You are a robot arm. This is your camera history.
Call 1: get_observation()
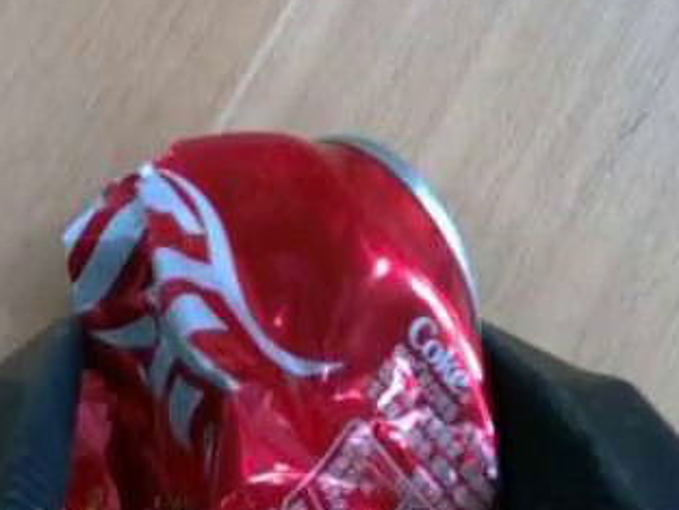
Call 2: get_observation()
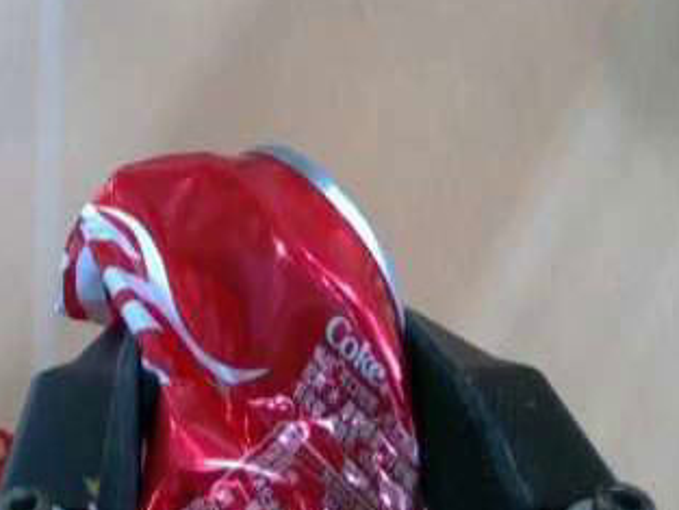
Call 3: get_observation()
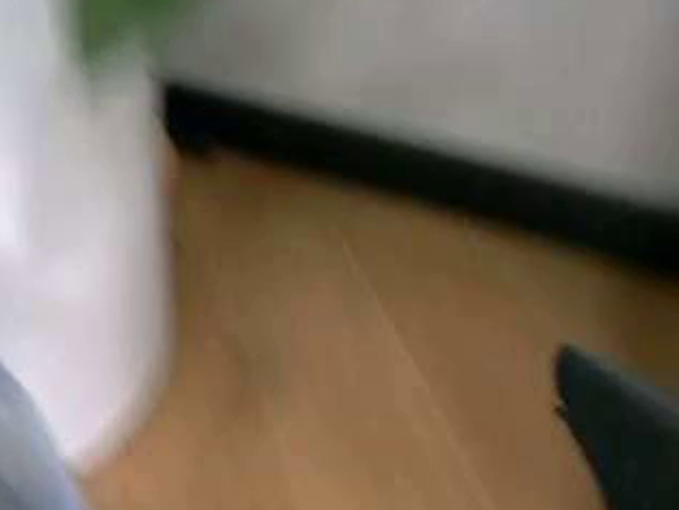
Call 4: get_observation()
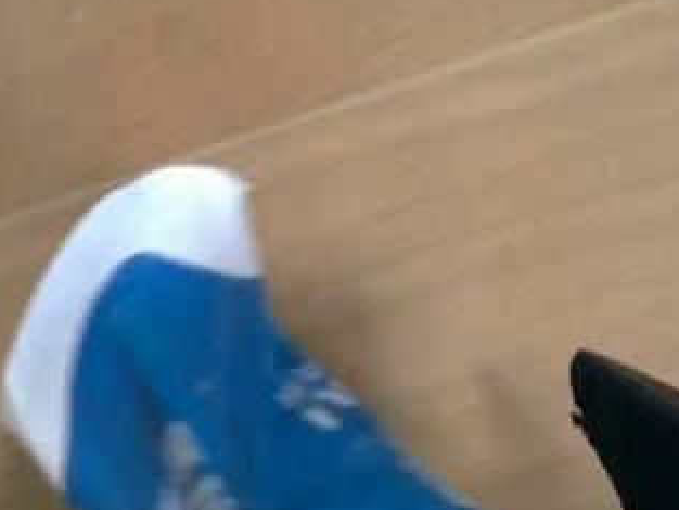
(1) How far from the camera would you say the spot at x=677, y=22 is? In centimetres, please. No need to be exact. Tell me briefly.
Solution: About 25 cm from the camera.
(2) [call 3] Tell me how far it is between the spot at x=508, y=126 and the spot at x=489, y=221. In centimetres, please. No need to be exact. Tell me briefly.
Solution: 9 cm or so.
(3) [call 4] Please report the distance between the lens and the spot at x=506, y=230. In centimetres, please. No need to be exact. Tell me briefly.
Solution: Around 21 cm.
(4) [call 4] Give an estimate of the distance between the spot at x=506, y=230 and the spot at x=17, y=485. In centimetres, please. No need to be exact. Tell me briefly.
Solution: 15 cm or so.
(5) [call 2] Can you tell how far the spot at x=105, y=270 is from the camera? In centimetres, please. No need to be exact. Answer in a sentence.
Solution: The spot at x=105, y=270 sits about 12 cm away.
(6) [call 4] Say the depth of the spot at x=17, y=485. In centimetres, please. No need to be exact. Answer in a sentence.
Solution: The spot at x=17, y=485 sits about 16 cm away.
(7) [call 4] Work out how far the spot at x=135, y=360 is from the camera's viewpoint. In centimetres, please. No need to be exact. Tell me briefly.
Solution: 12 cm from the camera.
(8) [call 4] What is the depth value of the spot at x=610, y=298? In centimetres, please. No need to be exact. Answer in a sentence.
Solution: I'd estimate 21 cm.
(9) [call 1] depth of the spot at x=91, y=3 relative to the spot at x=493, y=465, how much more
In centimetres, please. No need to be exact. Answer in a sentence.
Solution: That's about 8 cm.
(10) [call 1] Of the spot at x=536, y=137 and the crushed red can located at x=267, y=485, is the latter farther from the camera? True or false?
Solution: false
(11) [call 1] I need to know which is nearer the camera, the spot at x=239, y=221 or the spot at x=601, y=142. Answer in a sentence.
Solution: The closer one is the spot at x=239, y=221.
